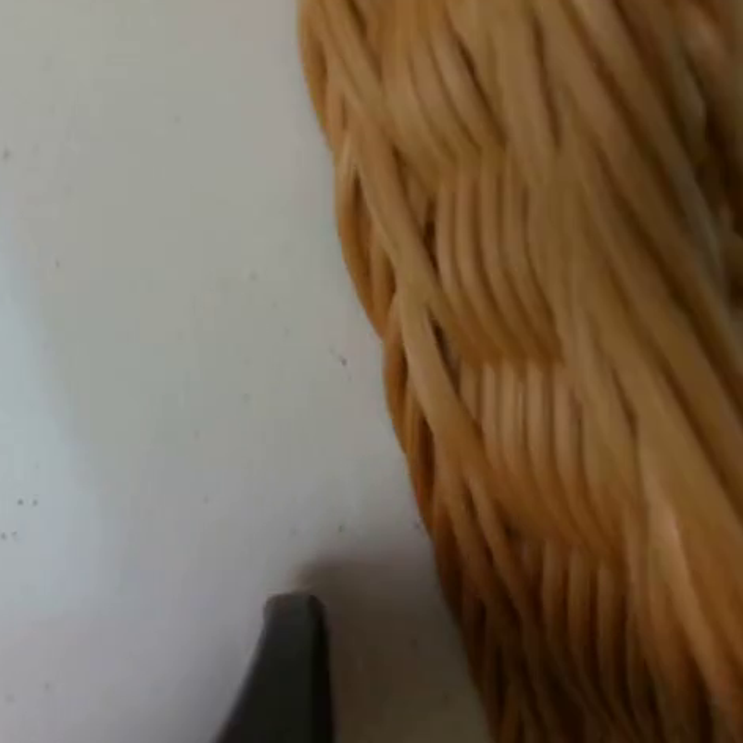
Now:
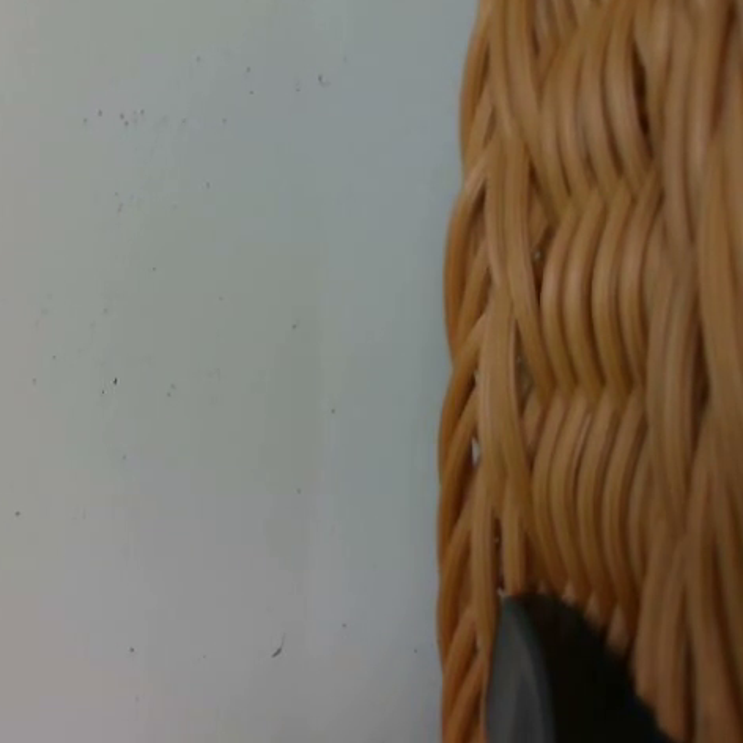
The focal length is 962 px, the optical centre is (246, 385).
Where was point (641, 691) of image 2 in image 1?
on the gripper
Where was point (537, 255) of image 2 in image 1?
moved
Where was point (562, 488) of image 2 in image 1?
moved
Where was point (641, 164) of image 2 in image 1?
moved
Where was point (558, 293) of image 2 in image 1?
moved
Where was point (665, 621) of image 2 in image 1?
on the gripper
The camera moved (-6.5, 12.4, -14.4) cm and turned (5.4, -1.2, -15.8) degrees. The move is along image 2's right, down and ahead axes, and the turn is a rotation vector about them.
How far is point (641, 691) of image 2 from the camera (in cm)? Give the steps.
Match in image 1: it moves with the camera, so can't triangulate
Depth: about 9.0 cm
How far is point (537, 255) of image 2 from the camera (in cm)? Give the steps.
Match in image 1: it moved, so can't triangulate
Depth: about 12.6 cm
